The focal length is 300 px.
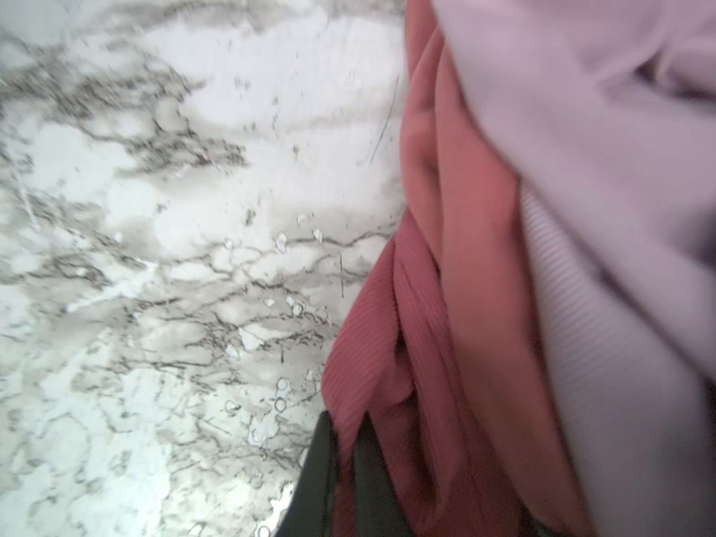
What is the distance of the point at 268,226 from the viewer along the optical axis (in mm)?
153

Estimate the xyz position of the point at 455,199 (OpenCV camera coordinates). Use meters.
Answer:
(0.031, -0.021, 0.098)

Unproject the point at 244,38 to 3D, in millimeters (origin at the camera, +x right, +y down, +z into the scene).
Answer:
(-68, -129, 174)

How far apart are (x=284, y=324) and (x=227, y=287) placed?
1.35 inches

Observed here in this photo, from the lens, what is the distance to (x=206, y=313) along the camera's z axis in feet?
0.48

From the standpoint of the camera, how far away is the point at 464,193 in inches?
3.82

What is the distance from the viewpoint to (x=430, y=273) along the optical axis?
11.1 centimetres

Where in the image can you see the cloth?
(373,334)

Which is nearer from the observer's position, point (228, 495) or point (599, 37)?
point (599, 37)

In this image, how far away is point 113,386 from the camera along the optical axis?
13.9cm

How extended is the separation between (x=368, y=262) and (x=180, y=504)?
0.423ft

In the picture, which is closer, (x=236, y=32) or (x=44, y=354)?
(x=44, y=354)

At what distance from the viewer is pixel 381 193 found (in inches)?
6.12

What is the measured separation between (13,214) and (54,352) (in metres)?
0.08

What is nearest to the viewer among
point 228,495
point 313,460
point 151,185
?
point 313,460

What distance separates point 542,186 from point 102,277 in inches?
7.68

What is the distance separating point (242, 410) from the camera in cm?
13.7

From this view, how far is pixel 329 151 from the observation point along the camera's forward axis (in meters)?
0.16

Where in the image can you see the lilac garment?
[605,139]
